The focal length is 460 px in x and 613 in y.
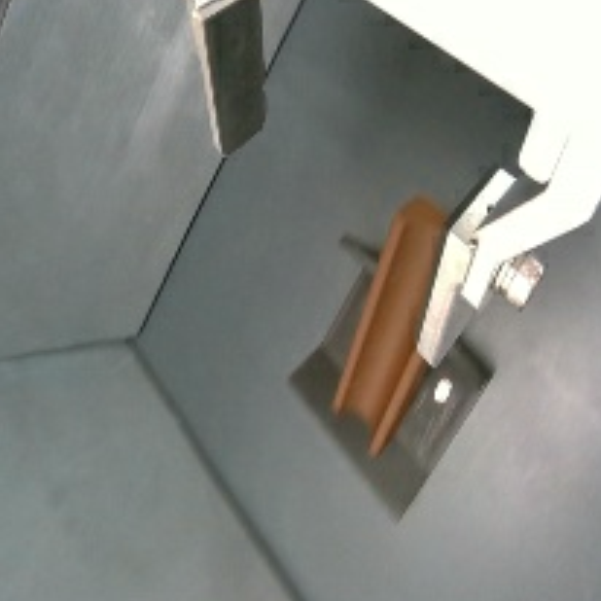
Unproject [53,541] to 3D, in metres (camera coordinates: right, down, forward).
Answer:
(-0.220, 0.162, 0.405)

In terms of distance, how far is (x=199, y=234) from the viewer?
469 millimetres

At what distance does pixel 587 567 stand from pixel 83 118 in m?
0.493

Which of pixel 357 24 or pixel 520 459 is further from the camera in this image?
pixel 357 24

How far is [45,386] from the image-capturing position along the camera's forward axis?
47.1 cm

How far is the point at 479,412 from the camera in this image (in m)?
0.344

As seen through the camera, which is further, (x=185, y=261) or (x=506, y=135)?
(x=185, y=261)

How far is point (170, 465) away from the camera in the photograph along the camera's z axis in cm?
44.6

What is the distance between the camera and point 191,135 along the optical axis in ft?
1.442

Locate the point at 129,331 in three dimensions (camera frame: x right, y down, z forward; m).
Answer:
(-0.184, 0.025, 0.493)

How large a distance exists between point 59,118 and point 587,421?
18.64 inches

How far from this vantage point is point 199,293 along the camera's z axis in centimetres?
46.7

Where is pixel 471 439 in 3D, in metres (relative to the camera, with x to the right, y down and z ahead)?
(0.131, 0.080, 0.346)

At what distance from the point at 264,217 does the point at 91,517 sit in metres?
0.263

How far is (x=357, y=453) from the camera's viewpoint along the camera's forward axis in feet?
1.154

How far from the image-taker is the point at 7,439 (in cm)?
44.2

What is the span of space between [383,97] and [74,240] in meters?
0.315

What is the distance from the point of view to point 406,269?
27.8 centimetres

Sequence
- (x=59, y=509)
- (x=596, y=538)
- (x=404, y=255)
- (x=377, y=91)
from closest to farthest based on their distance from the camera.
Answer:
(x=404, y=255)
(x=596, y=538)
(x=377, y=91)
(x=59, y=509)

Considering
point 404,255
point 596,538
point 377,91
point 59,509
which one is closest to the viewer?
point 404,255

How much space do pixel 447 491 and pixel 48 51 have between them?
1.437 feet

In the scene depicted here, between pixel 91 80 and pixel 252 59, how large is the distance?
325 millimetres

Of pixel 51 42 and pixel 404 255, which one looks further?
pixel 51 42
